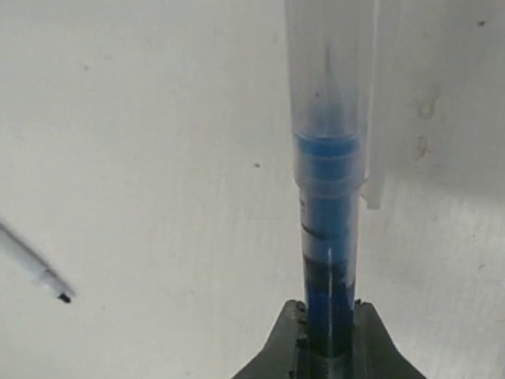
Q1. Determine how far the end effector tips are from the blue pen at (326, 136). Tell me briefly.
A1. Measured from the fingertips, the blue pen at (326, 136) is 64 millimetres away.

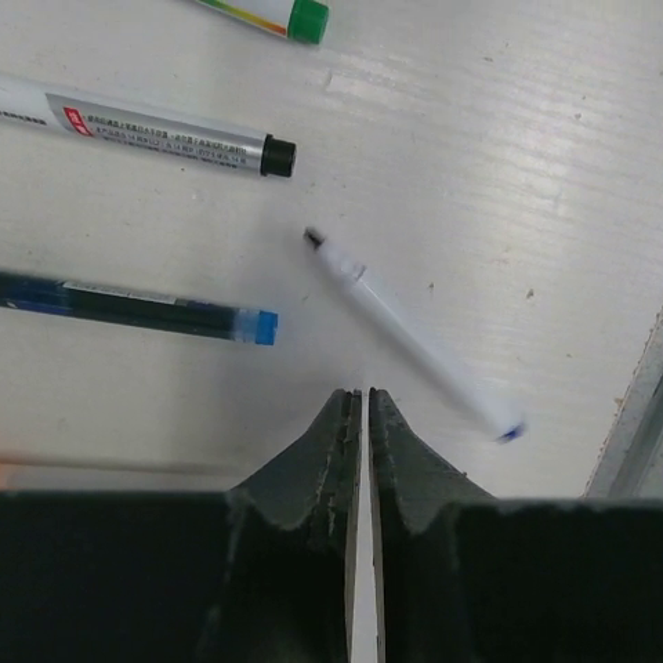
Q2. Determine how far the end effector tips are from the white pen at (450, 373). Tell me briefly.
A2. Measured from the fingertips, the white pen at (450, 373) is 30 millimetres away.

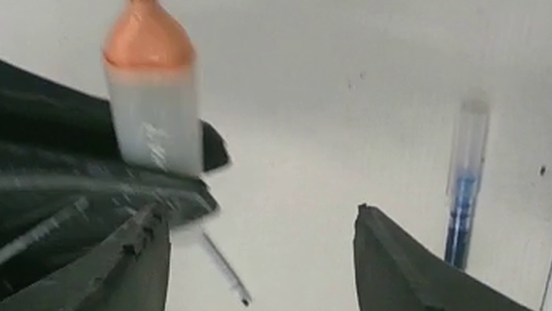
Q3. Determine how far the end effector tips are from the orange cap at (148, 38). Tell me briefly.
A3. Measured from the fingertips, the orange cap at (148, 38) is 51 millimetres away.

